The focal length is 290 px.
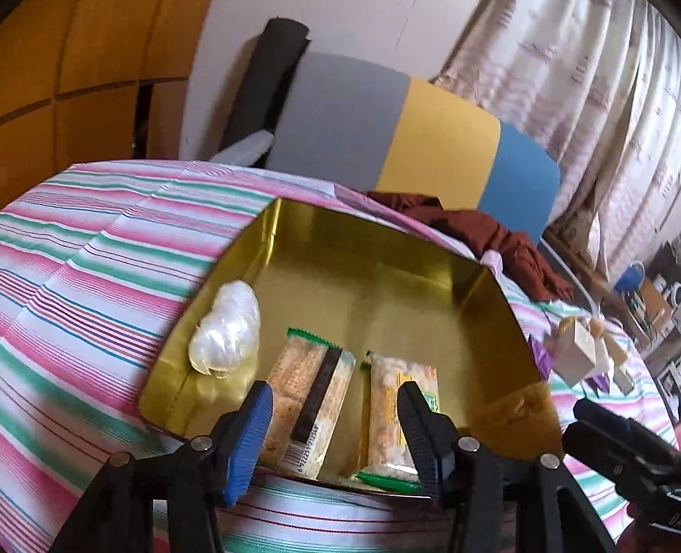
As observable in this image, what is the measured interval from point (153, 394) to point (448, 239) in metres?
0.466

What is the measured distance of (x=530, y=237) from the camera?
3.395ft

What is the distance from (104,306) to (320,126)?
865 millimetres

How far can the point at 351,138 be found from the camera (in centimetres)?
88.5

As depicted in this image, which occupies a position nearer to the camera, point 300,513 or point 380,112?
point 300,513

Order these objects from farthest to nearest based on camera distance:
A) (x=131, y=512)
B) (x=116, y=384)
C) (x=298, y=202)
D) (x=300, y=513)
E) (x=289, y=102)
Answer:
(x=289, y=102)
(x=298, y=202)
(x=116, y=384)
(x=300, y=513)
(x=131, y=512)

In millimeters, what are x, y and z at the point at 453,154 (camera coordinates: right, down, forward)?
(392, -436, 901)

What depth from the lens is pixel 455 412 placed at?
0.211 metres

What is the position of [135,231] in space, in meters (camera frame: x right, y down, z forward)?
(-0.236, -0.059, 0.275)

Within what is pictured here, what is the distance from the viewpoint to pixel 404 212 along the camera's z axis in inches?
24.21

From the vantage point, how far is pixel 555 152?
0.984 metres

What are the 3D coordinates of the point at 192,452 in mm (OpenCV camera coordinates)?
(-45, 52, 67)

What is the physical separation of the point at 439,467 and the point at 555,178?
4.441 ft

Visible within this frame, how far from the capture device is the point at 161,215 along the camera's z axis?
0.315 meters

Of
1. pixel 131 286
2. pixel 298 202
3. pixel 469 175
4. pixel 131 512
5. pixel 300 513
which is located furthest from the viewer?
pixel 469 175

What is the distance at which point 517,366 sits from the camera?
22.8 centimetres

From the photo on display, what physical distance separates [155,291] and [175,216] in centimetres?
14.2

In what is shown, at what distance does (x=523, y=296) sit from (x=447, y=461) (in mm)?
471

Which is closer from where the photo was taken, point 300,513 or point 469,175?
point 300,513

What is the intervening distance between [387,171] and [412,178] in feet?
0.290

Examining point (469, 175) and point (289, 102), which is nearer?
point (289, 102)

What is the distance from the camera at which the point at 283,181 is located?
47.1cm

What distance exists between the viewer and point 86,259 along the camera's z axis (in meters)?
0.218
